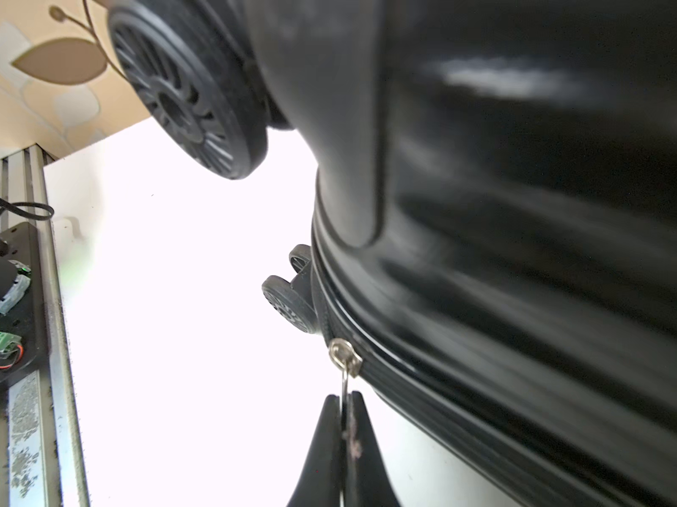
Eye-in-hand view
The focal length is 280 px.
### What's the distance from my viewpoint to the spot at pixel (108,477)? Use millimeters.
Approximately 185 mm.

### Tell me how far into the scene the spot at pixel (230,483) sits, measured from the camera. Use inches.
Approximately 6.9 in.

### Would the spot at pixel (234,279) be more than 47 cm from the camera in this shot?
No.

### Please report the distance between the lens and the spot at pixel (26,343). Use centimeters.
Approximately 23.5 cm.

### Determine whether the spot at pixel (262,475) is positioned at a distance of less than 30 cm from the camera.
Yes.

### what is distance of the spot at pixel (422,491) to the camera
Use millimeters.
Approximately 163 mm.

